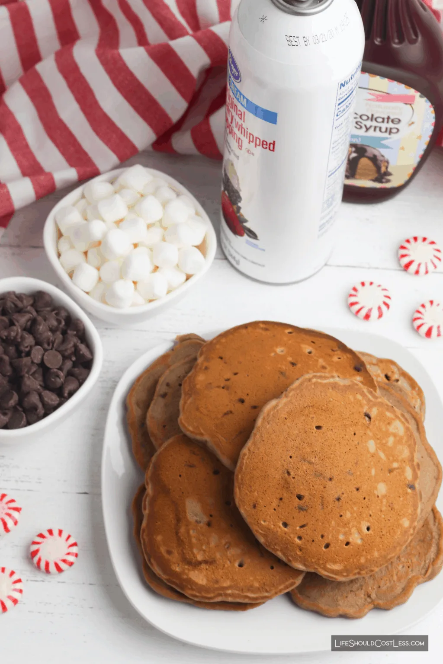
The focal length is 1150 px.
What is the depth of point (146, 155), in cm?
76.5
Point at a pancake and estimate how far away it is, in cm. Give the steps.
Position in the image: (330, 479)
Edge pixels: (308, 376), (350, 577)
Apparent size = √((350 − 308)² + (577 − 376)²) = 205 px
True size ≈ 10.2 cm
Distance from the camera = focal length × true size ÷ apparent size = 1150 × 10.2 ÷ 205 = 57.2 cm
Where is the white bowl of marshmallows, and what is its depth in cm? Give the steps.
Position in the image: (130, 243)
Edge pixels: (48, 256), (213, 230)
Apparent size = √((213 − 48)² + (256 − 230)²) = 167 px
True size ≈ 9.6 cm
Distance from the camera = focal length × true size ÷ apparent size = 1150 × 9.6 ÷ 167 = 66.1 cm
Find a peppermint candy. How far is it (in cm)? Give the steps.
Position in the image: (54, 551)
Edge pixels: (30, 553), (78, 548)
Apparent size = √((78 − 30)² + (553 − 548)²) = 48 px
True size ≈ 2.5 cm
Distance from the camera = focal length × true size ÷ apparent size = 1150 × 2.5 ÷ 48 = 59.9 cm
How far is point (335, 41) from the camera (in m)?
0.569
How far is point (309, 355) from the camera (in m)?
0.619
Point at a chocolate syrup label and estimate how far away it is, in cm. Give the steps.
Position in the image: (388, 132)
Edge pixels: (376, 186), (398, 84)
Apparent size = √((398 − 376)² + (186 − 84)²) = 104 px
True size ≈ 6.3 cm
Distance from the camera = focal length × true size ÷ apparent size = 1150 × 6.3 ÷ 104 = 69.7 cm
